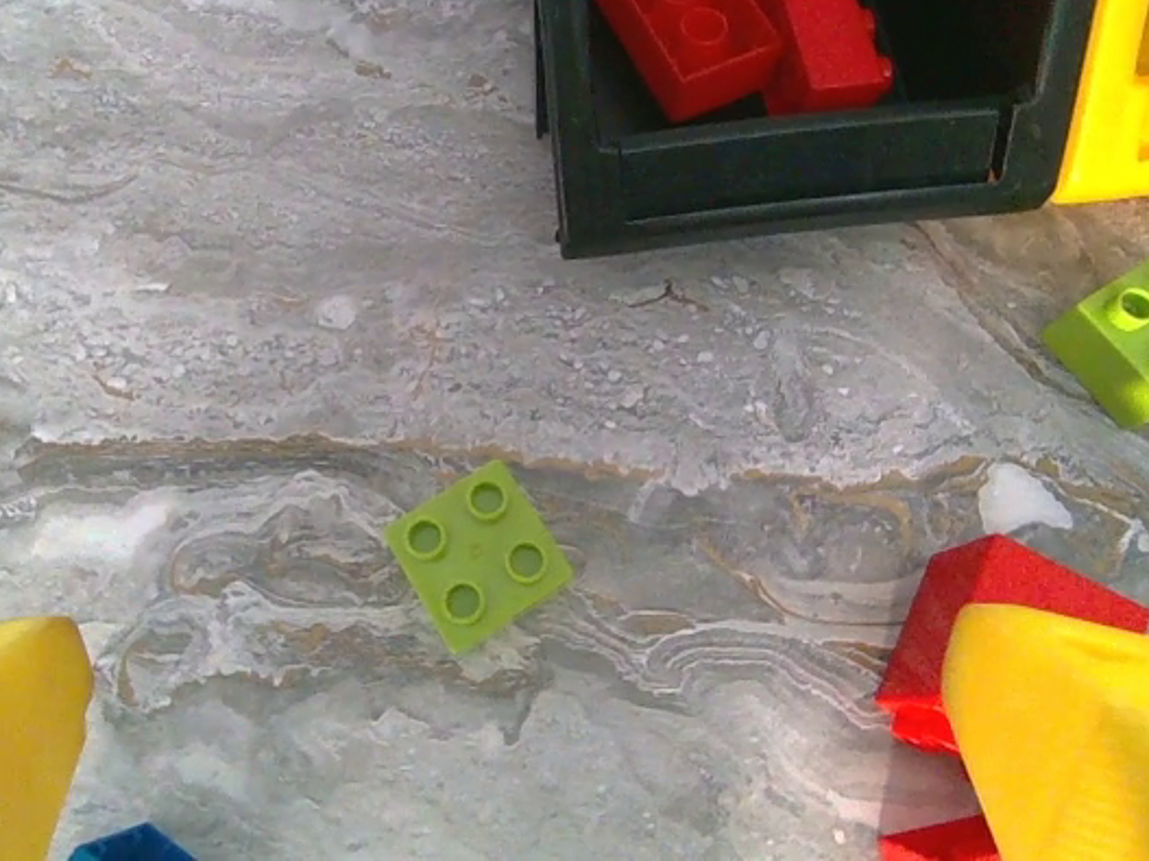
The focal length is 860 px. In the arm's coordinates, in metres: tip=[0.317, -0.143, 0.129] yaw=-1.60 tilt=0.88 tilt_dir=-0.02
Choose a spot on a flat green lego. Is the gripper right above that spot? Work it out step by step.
Flat green lego: at (480, 556)
Spot straight below the gripper: (519, 699)
Error right in the image ≈ -0.008 m
Error up in the image ≈ 0.029 m
Image right, in the arm's axes = (cos(yaw), sin(yaw)) = (cos(-1.60), sin(-1.60)) = (-0.029, -1.000)
Image up, in the arm's axes = (-sin(yaw), cos(yaw)) = (1.000, -0.029)
Move = error right × image right + error up × image up = -0.008 × (-0.029, -1.000) + 0.029 × (1.000, -0.029) = (0.029, 0.007) m
New position = tip + move = (0.317, -0.143) + (0.029, 0.007) = (0.346, -0.136) m
Distance to move = √(0.029² + 0.007²) = 0.030 m
Lined up (within 0.02 m)? 0.030 ≥ 0.02, so no
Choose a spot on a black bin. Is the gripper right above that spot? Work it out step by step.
Black bin: at (772, 175)
Spot straight below the gripper: (519, 699)
Error right in the image ≈ 0.062 m
Error up in the image ≈ 0.114 m
Image right, in the arm's axes = (cos(yaw), sin(yaw)) = (cos(-1.60), sin(-1.60)) = (-0.029, -1.000)
Image up, in the arm's axes = (-sin(yaw), cos(yaw)) = (1.000, -0.029)
Move = error right × image right + error up × image up = 0.062 × (-0.029, -1.000) + 0.114 × (1.000, -0.029) = (0.112, -0.065) m
New position = tip + move = (0.317, -0.143) + (0.112, -0.065) = (0.429, -0.208) m
Distance to move = √(0.112² + (-0.065)²) = 0.129 m
Lined up (within 0.02 m)? 0.129 ≥ 0.02, so no
